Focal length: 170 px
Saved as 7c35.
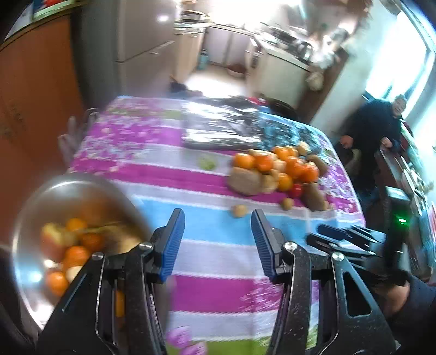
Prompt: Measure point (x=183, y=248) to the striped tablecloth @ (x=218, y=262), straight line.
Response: As the crow flies, point (x=183, y=248) to the striped tablecloth @ (x=218, y=262) is 5.9 cm.

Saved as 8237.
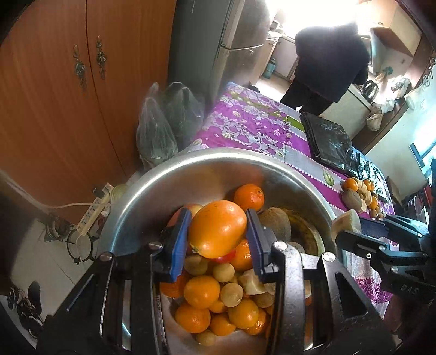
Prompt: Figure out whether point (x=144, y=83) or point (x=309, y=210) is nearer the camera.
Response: From the camera's viewpoint, the closer of point (x=309, y=210) and point (x=144, y=83) is point (x=309, y=210).

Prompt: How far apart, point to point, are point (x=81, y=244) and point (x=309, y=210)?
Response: The Euclidean distance from point (x=81, y=244) to point (x=309, y=210) measures 96.1 cm.

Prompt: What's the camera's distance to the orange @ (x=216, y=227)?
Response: Looking through the camera, the orange @ (x=216, y=227) is about 9.5 cm away.

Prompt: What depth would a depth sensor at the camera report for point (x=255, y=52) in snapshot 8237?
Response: The picture puts point (x=255, y=52) in snapshot 8237 at a depth of 84.3 cm.

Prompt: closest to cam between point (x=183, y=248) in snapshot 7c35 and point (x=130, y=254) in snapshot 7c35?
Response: Of point (x=183, y=248) in snapshot 7c35 and point (x=130, y=254) in snapshot 7c35, the shallower in depth is point (x=130, y=254) in snapshot 7c35.

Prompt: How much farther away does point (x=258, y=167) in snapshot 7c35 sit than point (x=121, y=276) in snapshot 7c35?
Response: The range offset of point (x=258, y=167) in snapshot 7c35 beyond point (x=121, y=276) in snapshot 7c35 is 25.8 cm.

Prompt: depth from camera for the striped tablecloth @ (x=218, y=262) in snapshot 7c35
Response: The camera is separated from the striped tablecloth @ (x=218, y=262) in snapshot 7c35 by 23.7 cm.

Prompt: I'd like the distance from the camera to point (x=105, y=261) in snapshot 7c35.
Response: The estimated depth of point (x=105, y=261) in snapshot 7c35 from the camera is 6.4 cm.

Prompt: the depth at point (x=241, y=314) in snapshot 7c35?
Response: From the lens, point (x=241, y=314) in snapshot 7c35 is about 18.9 cm away.

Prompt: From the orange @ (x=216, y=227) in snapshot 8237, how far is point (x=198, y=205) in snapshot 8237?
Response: From the orange @ (x=216, y=227) in snapshot 8237 to point (x=198, y=205) in snapshot 8237 it is 9.3 cm.

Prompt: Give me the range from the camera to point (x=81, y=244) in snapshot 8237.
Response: From the lens, point (x=81, y=244) in snapshot 8237 is about 59.5 cm away.

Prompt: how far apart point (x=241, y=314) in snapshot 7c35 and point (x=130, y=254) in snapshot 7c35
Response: A string stretched from point (x=241, y=314) in snapshot 7c35 to point (x=130, y=254) in snapshot 7c35 would measure 22.9 cm.

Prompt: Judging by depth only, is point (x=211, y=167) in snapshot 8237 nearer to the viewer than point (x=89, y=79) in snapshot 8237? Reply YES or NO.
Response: YES.

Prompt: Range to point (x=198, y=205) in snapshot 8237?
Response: Looking through the camera, point (x=198, y=205) in snapshot 8237 is about 18.6 cm away.

